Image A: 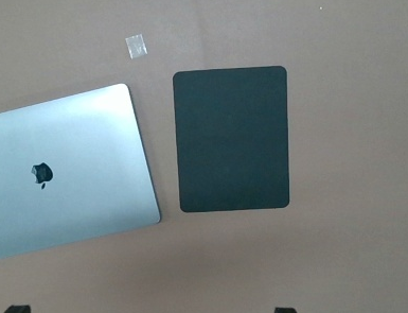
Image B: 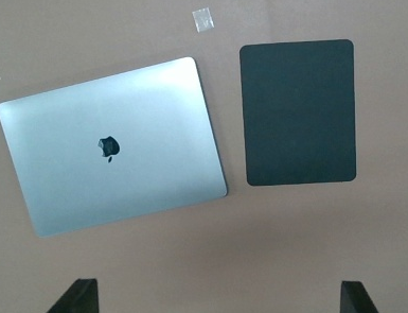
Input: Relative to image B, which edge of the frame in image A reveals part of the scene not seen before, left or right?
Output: right
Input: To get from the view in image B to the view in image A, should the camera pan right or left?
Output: right
